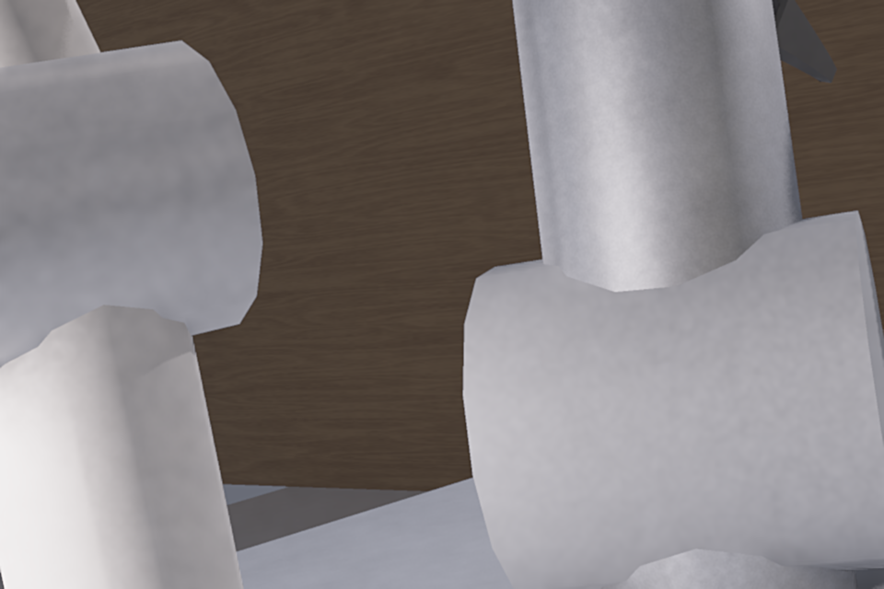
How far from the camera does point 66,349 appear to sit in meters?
0.275

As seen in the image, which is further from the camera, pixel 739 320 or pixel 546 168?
pixel 546 168

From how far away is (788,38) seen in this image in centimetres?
81.7

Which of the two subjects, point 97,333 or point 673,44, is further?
point 673,44

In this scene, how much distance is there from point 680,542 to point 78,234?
228mm

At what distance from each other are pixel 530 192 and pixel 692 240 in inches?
154.72

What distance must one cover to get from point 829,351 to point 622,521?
72 millimetres

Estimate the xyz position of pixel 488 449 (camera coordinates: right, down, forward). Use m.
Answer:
(0.013, 0.042, 0.446)

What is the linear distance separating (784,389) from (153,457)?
197 millimetres

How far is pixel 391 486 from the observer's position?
195.61 inches

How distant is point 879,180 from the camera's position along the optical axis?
12.063ft

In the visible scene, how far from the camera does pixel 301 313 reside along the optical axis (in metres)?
5.083

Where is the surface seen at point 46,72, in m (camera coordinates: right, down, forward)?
(-0.068, -0.038, 0.282)

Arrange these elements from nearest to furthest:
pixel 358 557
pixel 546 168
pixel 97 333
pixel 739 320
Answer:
pixel 97 333 → pixel 739 320 → pixel 546 168 → pixel 358 557

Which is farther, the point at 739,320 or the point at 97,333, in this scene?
the point at 739,320

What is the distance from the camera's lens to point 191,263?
281mm

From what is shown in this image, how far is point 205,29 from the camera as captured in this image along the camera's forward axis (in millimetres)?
5112

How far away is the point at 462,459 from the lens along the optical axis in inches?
186.69

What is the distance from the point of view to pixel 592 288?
456 mm

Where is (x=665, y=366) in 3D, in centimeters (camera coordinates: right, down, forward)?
(5.9, 1.9, 43.3)

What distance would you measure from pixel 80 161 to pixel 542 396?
199 millimetres

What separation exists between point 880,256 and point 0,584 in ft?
8.626

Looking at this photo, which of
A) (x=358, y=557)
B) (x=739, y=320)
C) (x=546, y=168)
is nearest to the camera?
(x=739, y=320)
